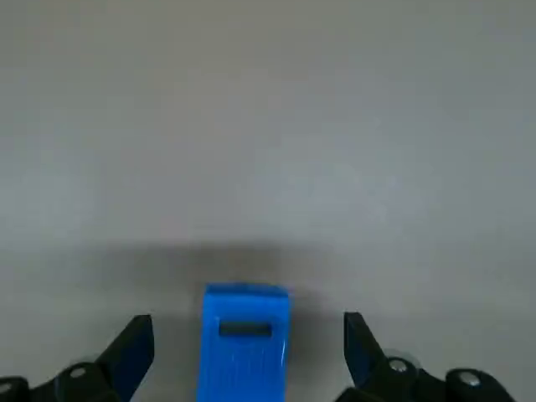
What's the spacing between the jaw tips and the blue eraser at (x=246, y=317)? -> 3 cm, roughly.
